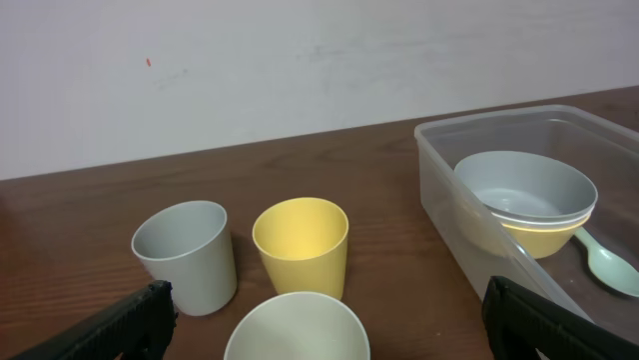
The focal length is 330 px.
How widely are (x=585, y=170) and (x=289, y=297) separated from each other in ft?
1.095

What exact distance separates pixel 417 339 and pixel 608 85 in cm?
66.7

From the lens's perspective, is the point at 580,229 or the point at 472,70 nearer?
the point at 580,229

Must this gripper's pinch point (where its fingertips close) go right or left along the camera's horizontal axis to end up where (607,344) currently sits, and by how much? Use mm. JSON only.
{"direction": "right", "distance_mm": 50}

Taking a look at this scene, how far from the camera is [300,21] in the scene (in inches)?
19.57

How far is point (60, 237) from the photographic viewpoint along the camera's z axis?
0.414 metres

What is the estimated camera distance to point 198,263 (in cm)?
25.3

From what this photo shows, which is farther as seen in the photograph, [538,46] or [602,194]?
[538,46]

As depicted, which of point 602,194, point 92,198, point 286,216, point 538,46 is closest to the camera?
point 286,216

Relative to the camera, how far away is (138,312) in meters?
0.079

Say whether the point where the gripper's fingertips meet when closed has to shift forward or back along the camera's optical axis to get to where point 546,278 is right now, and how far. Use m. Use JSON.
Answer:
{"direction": "forward", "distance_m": 0.089}

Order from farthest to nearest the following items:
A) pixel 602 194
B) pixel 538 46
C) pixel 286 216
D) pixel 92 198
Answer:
1. pixel 538 46
2. pixel 92 198
3. pixel 602 194
4. pixel 286 216

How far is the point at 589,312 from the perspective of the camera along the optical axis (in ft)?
0.849

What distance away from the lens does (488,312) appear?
0.260 feet

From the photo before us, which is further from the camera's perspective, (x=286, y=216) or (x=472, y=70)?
(x=472, y=70)

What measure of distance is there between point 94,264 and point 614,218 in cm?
55.0

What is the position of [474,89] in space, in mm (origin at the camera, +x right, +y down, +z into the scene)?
(278, -166, 588)

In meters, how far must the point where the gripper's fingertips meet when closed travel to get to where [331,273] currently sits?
0.166

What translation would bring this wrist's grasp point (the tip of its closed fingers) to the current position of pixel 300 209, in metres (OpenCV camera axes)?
(-0.019, -0.008, 0.196)

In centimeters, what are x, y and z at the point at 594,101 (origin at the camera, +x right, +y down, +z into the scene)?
(49.9, -14.5, 58.7)

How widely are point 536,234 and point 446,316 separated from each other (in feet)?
0.337

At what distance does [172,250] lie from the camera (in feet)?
0.984

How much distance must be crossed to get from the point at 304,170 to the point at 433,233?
0.218 m

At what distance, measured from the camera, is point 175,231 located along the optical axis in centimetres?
30.1

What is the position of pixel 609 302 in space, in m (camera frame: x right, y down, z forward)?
(0.236, 0.100, 0.264)

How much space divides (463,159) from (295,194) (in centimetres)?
21.6

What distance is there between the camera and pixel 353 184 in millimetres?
450
